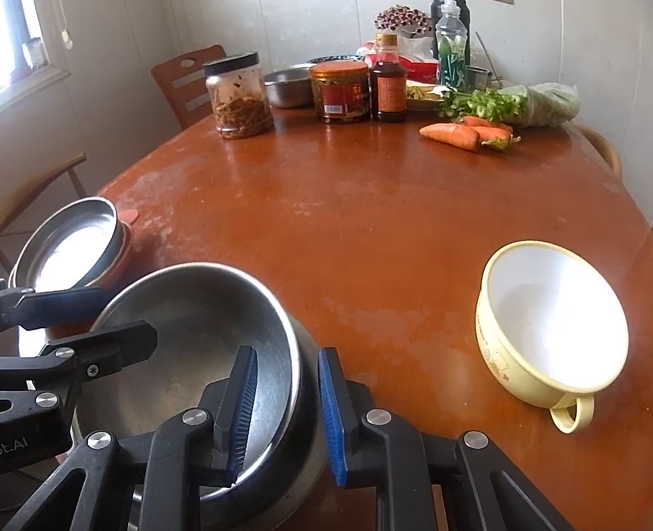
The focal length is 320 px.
Which is nearer to the camera, would you say: the point at (188,217) or the cream handled bowl at (555,323)?
cream handled bowl at (555,323)
What's the depth of the point at (175,11) in this frame, in mm? Leave out the unit.
1022
What distance separates the cream handled bowl at (555,323) from the point at (208,199), in mm? Leave out the unit.
365
Tell me the distance between the camera and the point at (174,238). Answer in mm. Leave out the unit.
300
Guess how far the point at (84,106) is from the lens. Answer in mm. Leave out the unit.
826
please estimate depth for the point at (355,75)
Answer in mm. Leave out the unit.
442
